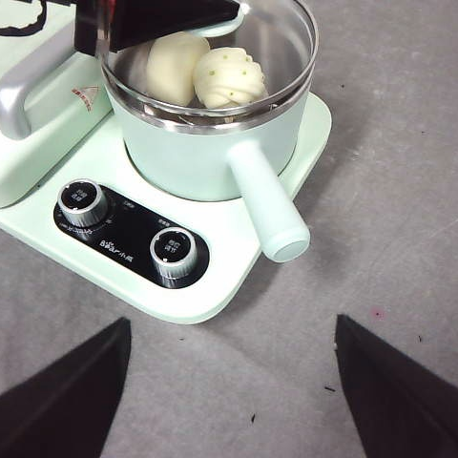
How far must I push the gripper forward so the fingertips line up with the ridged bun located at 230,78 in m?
0.235 meters forward.
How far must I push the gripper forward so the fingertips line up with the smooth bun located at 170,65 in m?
0.252 meters forward.
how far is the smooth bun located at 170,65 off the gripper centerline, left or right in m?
Approximately 0.047 meters left.
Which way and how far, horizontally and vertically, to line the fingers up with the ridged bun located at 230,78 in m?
Shift it 0.001 meters left and 0.059 meters up.
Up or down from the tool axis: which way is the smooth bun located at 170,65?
The gripper should go up.
